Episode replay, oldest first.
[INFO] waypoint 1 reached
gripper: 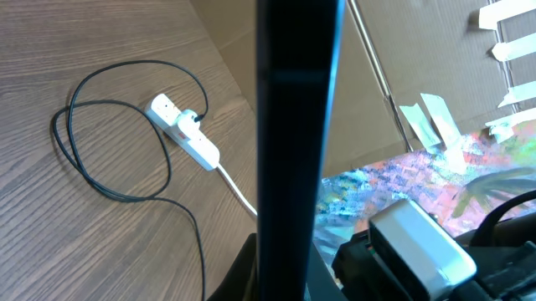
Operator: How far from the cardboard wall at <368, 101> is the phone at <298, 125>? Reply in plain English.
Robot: The actual distance between the phone at <298, 125> and the cardboard wall at <368, 101> is close to 924 millimetres.
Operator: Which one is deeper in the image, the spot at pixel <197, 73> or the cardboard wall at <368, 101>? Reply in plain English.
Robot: Depth comparison of the cardboard wall at <368, 101> and the spot at pixel <197, 73>: the farther is the cardboard wall at <368, 101>.
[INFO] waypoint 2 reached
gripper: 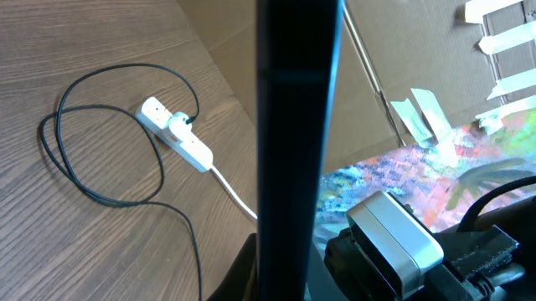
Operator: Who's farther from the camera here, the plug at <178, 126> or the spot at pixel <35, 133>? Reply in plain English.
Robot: Between the plug at <178, 126> and the spot at pixel <35, 133>, the object deeper in the scene is the plug at <178, 126>.
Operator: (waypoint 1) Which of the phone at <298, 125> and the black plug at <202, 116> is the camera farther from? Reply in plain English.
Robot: Given the phone at <298, 125> and the black plug at <202, 116>, the farther one from the lens is the black plug.
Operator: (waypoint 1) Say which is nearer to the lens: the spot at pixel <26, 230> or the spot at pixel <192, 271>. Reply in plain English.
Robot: Between the spot at pixel <26, 230> and the spot at pixel <192, 271>, the one more in the foreground is the spot at pixel <26, 230>.
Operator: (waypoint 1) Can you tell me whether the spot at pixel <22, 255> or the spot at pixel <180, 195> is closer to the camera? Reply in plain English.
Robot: Depth-wise, of the spot at pixel <22, 255> and the spot at pixel <180, 195>, the nearer is the spot at pixel <22, 255>.
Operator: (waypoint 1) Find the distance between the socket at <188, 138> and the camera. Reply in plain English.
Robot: Along the camera's viewing axis, the socket at <188, 138> is 567 millimetres out.
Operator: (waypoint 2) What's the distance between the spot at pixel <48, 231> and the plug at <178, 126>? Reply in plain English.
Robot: Taking depth into account, the spot at pixel <48, 231> and the plug at <178, 126> are 283 millimetres apart.
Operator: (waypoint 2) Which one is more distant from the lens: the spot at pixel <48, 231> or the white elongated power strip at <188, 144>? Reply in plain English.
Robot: Between the spot at pixel <48, 231> and the white elongated power strip at <188, 144>, the greater distance from the camera belongs to the white elongated power strip at <188, 144>.
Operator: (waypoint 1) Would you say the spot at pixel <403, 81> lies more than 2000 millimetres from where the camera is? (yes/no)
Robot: No
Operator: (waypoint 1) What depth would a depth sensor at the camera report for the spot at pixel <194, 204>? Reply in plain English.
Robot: The spot at pixel <194, 204> sits 582 millimetres from the camera.
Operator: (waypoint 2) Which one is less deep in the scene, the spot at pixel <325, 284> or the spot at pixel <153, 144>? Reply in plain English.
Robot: Depth-wise, of the spot at pixel <325, 284> and the spot at pixel <153, 144>, the nearer is the spot at pixel <325, 284>.
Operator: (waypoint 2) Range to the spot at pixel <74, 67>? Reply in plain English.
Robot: The distance between the camera and the spot at pixel <74, 67> comes out to 470 millimetres.
